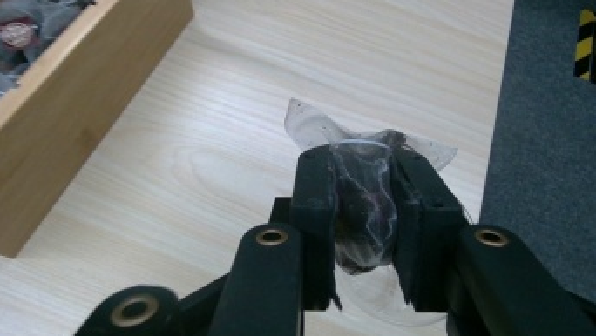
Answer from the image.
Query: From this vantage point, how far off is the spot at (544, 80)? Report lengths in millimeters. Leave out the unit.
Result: 1177
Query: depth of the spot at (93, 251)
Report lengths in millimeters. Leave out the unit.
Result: 252
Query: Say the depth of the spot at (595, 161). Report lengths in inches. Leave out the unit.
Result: 41.7
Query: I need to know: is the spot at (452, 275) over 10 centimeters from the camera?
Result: No.
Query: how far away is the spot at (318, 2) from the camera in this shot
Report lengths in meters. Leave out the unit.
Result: 0.358
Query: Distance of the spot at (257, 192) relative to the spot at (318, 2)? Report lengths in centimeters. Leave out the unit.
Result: 20.2
